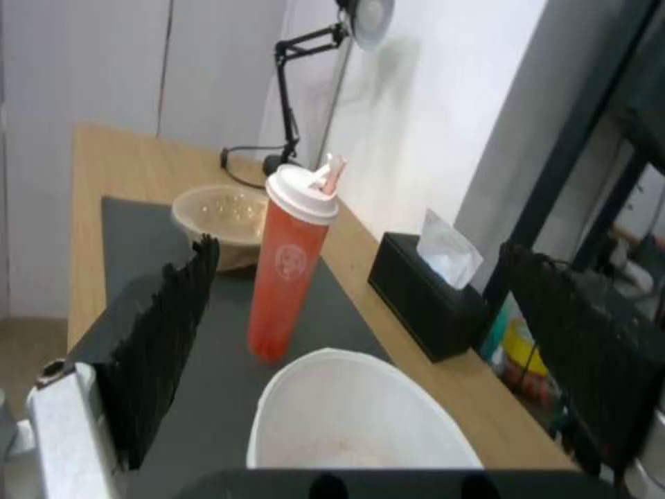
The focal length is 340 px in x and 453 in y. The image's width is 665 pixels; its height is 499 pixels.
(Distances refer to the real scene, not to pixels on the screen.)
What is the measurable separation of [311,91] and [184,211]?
739 mm

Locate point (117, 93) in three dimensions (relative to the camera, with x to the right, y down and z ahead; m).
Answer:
(-0.715, -0.387, 1.103)

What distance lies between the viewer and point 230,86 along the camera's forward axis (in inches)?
50.05

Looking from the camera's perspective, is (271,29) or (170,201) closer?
(170,201)

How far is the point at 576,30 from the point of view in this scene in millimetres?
689

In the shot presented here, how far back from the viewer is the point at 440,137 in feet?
2.626

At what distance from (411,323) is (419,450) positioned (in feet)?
0.951

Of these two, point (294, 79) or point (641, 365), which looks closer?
point (641, 365)

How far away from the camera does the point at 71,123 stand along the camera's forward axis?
1092 millimetres

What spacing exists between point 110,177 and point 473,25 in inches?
31.22

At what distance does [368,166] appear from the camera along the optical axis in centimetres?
98.9

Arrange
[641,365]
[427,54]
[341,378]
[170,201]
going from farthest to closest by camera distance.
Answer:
[427,54], [170,201], [341,378], [641,365]

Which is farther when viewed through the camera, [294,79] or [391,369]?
[294,79]

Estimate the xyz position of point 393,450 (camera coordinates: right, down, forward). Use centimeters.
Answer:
(7.2, 17.9, 39.6)

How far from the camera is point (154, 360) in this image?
8.7cm

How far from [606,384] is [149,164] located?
32.44 inches

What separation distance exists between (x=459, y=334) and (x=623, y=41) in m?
0.512

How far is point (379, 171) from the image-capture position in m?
0.950

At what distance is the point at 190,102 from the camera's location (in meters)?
1.216

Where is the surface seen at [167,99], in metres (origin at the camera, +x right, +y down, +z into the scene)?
(-0.581, -0.396, 1.173)

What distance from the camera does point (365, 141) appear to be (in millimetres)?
1004

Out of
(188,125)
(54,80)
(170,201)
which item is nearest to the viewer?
(170,201)

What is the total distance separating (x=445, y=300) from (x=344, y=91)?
67.9cm
